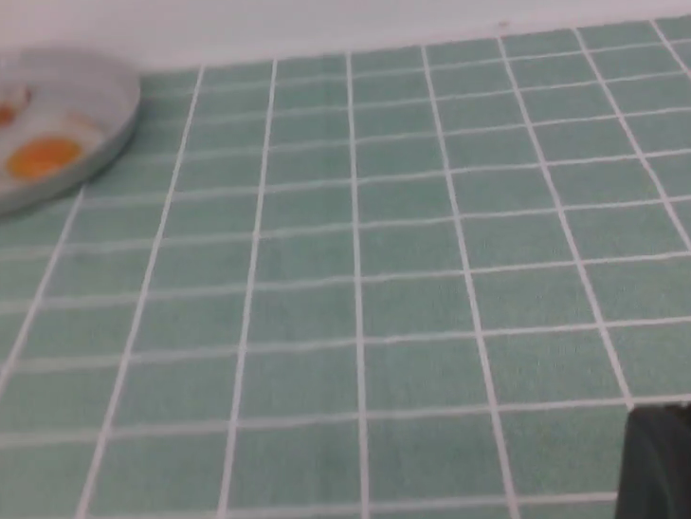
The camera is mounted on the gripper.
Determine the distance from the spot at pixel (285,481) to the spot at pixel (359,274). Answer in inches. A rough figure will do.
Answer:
About 5 inches, straight-line.
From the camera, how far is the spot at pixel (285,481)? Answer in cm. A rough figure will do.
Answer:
The camera is 30 centimeters from the spot at pixel (285,481).
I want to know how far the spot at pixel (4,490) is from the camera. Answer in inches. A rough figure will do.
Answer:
Estimated at 12 inches.
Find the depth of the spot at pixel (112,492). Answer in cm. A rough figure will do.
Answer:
30 centimeters from the camera.
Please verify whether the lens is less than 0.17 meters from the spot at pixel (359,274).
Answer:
No
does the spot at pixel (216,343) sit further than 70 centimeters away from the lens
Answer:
No
